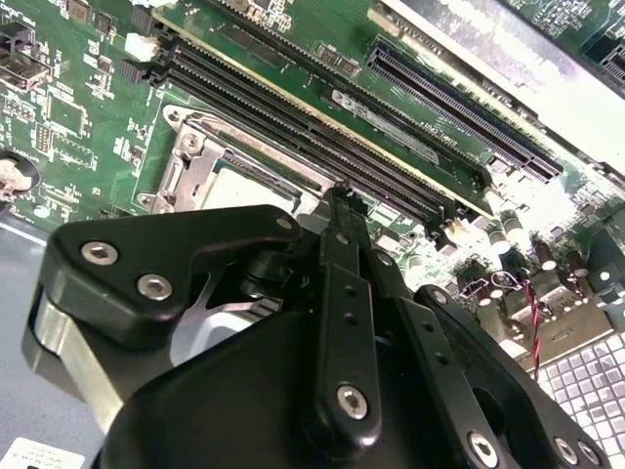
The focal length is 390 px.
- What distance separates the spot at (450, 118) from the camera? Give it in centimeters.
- Seen from the camera, the spot at (450, 118) lies at a depth of 14.3 centimeters.
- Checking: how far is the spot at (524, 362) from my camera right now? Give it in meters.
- Seen from the camera, the spot at (524, 362) lies at a depth of 0.199 meters.
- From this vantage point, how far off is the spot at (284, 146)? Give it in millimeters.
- The spot at (284, 146) has a depth from the camera of 169 millimeters.
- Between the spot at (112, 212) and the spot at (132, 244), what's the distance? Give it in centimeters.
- The estimated distance from the spot at (132, 244) to the spot at (112, 212) is 15.6 centimeters.
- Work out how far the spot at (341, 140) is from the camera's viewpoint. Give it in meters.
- Seen from the camera, the spot at (341, 140) lies at a depth of 0.162 meters.
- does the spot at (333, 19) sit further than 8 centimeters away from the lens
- yep
